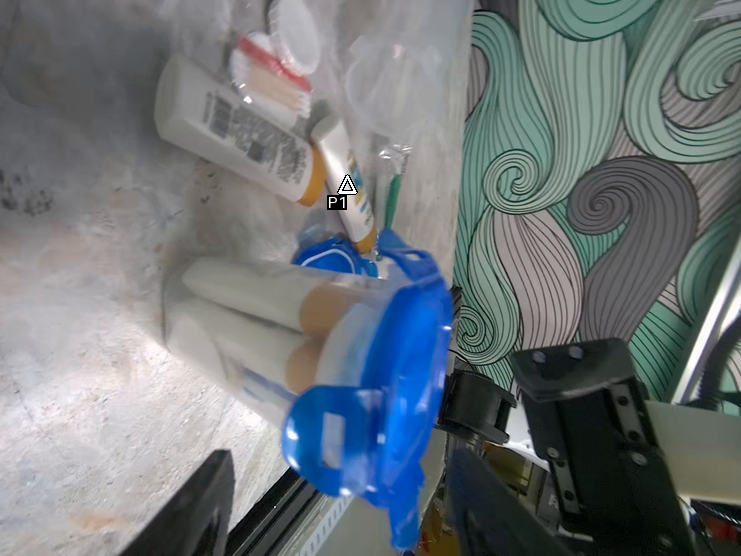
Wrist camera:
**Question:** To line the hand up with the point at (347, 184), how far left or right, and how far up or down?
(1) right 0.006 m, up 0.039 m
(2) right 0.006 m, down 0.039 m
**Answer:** 1

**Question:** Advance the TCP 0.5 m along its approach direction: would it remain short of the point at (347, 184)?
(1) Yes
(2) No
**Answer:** 2

